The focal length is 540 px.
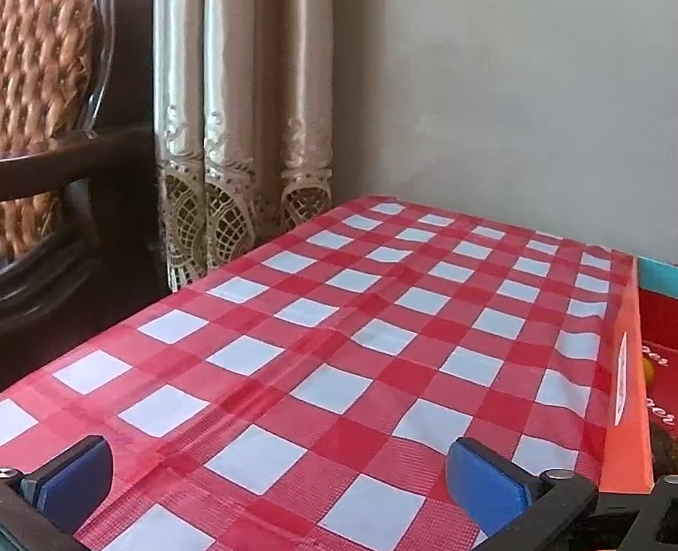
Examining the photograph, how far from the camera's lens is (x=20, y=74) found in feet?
2.21

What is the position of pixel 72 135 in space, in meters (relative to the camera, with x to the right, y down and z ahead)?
(-0.327, -0.180, 0.601)

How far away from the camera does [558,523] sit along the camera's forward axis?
0.252 ft

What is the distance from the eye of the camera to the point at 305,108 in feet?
1.96

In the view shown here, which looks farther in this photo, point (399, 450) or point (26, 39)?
point (26, 39)

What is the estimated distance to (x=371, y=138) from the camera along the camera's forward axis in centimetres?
65.2

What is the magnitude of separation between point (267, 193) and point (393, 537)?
0.49m

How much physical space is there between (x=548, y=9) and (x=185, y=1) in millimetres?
395

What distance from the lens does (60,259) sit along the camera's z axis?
63.3cm

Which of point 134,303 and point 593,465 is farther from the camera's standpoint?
point 134,303

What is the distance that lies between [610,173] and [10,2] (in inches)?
35.99

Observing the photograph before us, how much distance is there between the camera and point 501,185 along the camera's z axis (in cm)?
59.6

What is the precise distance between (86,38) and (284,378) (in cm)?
59.0

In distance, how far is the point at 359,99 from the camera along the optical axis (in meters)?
0.64

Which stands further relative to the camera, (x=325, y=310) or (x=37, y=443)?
(x=325, y=310)

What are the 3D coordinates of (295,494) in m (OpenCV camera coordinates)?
(-0.016, 0.086, 0.200)

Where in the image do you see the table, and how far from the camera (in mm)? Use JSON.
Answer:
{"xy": [318, 334], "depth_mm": 320}

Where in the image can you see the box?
[626,377]

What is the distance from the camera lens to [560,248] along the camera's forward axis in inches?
19.93
